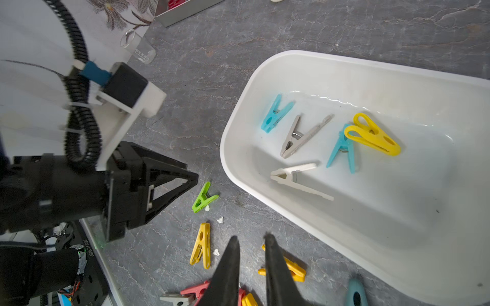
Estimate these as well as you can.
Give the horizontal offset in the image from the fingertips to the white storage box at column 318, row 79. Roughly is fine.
9 cm to the right

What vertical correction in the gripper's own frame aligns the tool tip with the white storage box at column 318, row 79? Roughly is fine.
6 cm up

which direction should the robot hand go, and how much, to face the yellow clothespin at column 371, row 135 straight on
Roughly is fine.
13 cm to the right, 2 cm up

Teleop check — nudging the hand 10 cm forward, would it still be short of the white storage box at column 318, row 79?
yep

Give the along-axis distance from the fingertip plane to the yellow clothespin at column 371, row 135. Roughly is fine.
roughly 11 cm

